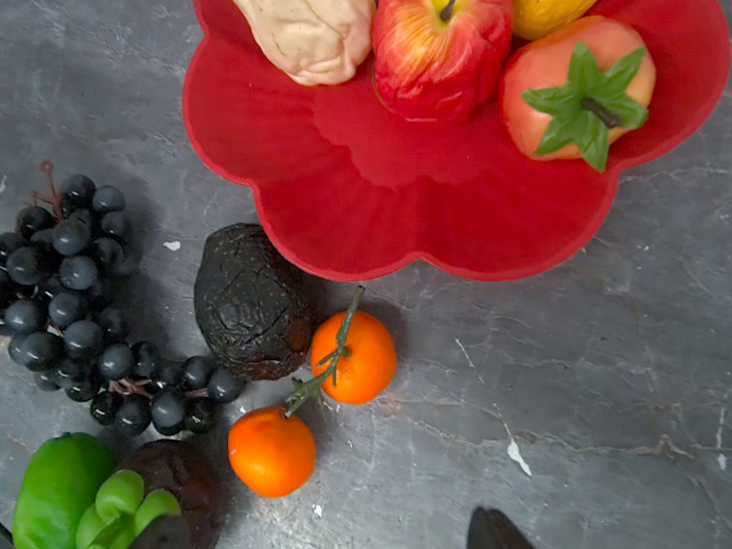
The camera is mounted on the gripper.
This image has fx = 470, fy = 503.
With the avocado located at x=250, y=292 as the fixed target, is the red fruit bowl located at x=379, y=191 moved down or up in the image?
down

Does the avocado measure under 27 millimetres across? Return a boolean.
false

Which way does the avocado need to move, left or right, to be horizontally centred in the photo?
right

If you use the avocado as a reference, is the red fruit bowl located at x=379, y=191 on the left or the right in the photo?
right

